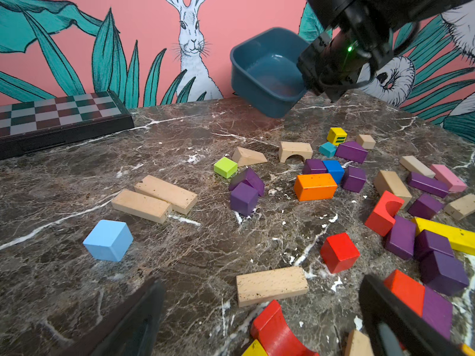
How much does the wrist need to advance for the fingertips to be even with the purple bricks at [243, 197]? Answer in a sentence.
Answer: To be level with the purple bricks at [243, 197], the gripper must still advance 0.167 m.
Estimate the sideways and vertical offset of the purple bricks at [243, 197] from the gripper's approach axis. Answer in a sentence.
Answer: It's 0.023 m left and 0.063 m down in the gripper's frame.
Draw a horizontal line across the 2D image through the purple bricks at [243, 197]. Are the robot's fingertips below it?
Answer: Yes.
